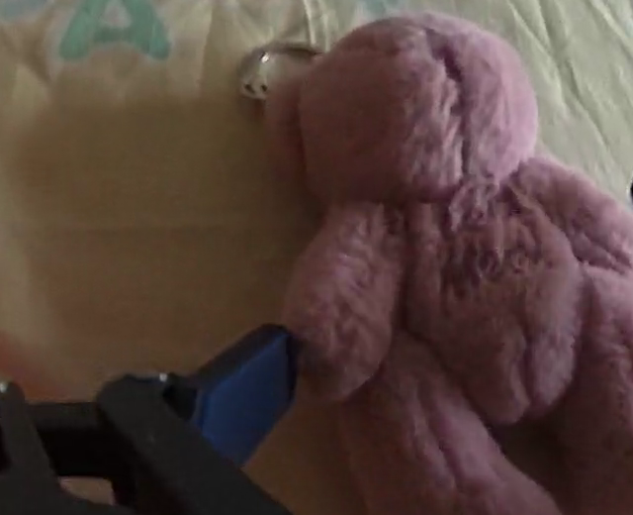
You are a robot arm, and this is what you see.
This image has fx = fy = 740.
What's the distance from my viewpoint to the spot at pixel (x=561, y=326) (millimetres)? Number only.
157

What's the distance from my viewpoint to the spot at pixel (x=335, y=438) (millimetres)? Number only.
180

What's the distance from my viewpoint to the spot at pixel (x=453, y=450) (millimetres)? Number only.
153

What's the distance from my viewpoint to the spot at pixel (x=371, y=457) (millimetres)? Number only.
154

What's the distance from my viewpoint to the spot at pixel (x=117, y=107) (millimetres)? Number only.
205

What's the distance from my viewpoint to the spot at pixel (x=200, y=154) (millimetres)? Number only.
204

